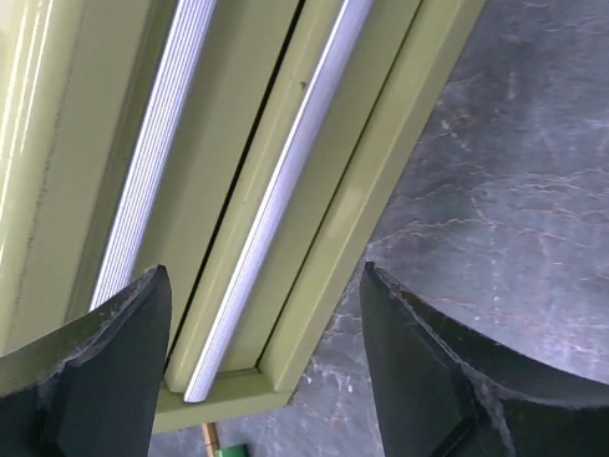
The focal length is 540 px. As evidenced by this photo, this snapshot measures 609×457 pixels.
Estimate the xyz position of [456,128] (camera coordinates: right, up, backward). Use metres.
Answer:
(0.068, 0.045, -0.246)

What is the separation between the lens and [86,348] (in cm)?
8.6

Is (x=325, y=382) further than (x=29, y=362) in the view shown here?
Yes

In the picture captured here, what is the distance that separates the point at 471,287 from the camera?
237 millimetres

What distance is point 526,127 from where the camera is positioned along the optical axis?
0.222 m

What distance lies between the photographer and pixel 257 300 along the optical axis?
0.273 m

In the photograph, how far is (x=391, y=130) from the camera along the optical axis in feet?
0.822

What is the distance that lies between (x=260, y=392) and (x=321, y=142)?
14.3cm

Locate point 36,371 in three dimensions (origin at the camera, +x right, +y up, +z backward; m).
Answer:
(-0.039, -0.021, -0.076)

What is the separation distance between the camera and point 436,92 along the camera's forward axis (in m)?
0.249

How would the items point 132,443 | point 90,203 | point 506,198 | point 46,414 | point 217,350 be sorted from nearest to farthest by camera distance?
point 46,414, point 132,443, point 90,203, point 506,198, point 217,350

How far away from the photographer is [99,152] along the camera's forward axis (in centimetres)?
16.6

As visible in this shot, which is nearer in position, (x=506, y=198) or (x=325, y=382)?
(x=506, y=198)

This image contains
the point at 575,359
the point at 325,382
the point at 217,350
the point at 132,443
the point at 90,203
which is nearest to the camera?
the point at 132,443

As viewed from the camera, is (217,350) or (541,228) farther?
(217,350)

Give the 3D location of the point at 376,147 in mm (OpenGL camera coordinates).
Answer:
(34, 38, -255)

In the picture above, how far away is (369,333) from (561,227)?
0.368 ft

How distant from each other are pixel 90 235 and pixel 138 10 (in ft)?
0.248

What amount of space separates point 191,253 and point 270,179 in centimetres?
4.7

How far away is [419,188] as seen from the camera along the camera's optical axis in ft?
0.849

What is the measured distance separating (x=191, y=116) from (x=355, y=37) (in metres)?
0.069

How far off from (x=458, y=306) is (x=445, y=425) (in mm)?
167

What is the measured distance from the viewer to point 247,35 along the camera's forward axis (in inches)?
7.60
